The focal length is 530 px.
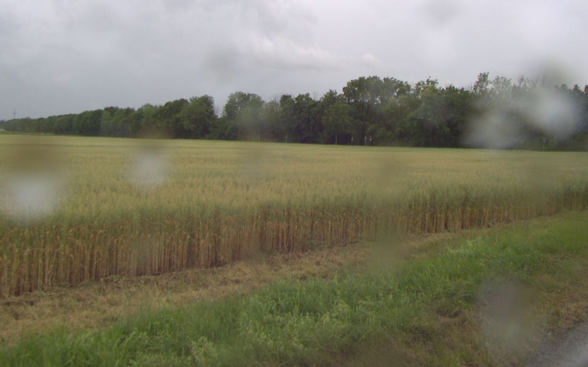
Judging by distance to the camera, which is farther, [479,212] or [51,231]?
[479,212]

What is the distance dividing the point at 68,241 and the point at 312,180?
5.85m

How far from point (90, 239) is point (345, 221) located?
464cm

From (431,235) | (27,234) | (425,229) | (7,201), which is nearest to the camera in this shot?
(27,234)

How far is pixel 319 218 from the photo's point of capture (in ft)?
30.8

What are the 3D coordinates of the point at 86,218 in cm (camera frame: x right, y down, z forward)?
(-261, 42, 654)

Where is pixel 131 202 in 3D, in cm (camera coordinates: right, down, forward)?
(-220, 25, 704)

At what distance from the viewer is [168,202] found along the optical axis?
7442 mm

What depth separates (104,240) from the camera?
6.87 metres

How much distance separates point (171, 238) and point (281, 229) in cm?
213

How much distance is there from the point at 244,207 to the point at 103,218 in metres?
2.19

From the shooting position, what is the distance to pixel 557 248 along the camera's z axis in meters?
8.13

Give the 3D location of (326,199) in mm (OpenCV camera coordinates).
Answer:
(567, 272, 9452)

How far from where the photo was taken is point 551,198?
1491 cm

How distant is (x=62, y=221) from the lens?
6277 mm

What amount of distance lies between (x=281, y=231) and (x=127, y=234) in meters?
2.82

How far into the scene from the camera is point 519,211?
45.4 feet

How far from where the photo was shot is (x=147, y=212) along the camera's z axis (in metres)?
7.13

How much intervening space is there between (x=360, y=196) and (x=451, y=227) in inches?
105

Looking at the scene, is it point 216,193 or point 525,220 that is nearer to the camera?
point 216,193

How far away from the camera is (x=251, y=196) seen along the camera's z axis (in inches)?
350

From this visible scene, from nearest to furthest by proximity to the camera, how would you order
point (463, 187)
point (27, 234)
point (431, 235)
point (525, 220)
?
point (27, 234) < point (431, 235) < point (463, 187) < point (525, 220)
